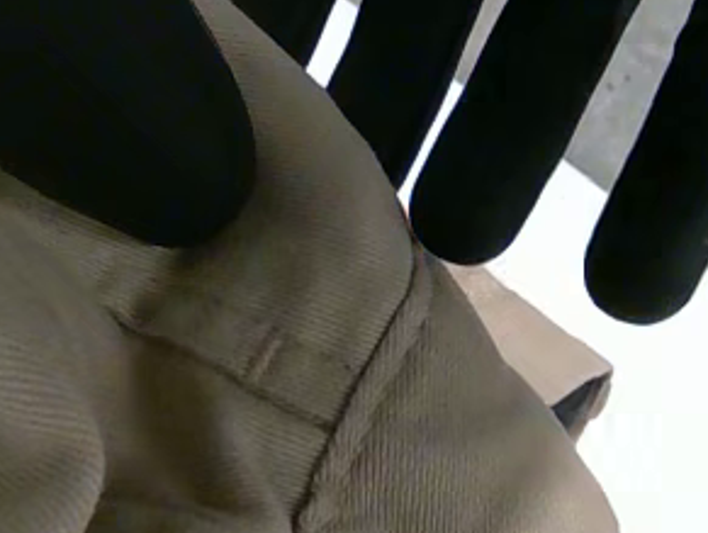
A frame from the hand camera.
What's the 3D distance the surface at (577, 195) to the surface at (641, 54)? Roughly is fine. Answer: distance from the surface at (577, 195) to the surface at (641, 54) is roughly 4 inches
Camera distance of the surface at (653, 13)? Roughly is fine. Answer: The surface at (653, 13) sits 24 inches from the camera.
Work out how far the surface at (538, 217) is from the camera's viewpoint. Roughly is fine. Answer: From the lens, the surface at (538, 217) is about 23 inches away.
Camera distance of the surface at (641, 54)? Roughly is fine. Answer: Seen from the camera, the surface at (641, 54) lies at a depth of 24 inches.
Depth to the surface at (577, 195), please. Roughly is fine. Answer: The surface at (577, 195) is at a depth of 24 inches.
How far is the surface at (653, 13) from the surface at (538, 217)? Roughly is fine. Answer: The distance from the surface at (653, 13) to the surface at (538, 217) is 6 inches.
